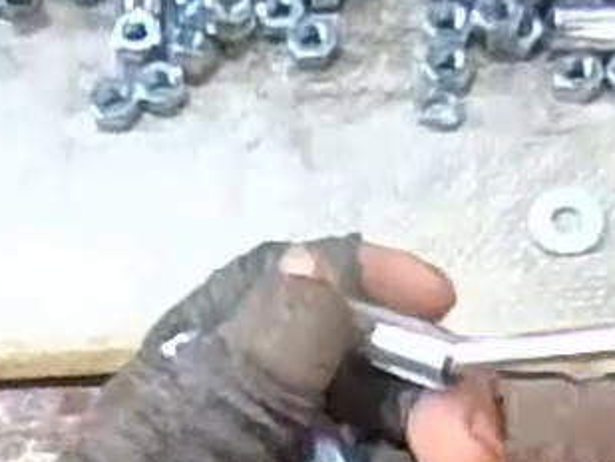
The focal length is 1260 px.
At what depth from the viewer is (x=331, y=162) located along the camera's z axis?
0.353 metres

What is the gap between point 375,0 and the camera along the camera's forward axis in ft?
1.222

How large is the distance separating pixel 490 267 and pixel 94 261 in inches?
4.15

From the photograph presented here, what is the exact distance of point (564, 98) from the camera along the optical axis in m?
0.357

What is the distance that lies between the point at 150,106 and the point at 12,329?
75mm

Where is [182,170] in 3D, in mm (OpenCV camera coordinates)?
(-35, -17, 351)

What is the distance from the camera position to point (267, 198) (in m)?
0.348

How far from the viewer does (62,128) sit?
0.355 m

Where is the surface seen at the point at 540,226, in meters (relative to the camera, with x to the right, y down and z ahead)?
(0.061, -0.001, 0.340)

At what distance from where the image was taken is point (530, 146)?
0.349 m

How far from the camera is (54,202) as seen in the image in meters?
0.345

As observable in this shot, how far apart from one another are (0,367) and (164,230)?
58 mm

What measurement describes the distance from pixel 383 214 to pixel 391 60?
4.7 centimetres

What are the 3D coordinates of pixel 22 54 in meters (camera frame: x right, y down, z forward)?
(-0.083, -0.052, 0.364)

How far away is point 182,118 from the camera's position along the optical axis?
355 millimetres

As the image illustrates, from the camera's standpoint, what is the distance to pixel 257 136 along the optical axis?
13.98 inches

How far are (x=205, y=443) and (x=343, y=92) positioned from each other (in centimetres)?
14.8

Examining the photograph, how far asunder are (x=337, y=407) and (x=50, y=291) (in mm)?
101
